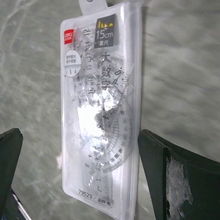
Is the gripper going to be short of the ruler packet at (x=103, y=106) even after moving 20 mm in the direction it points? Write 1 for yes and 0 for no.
1

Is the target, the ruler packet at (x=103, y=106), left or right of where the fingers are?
Right

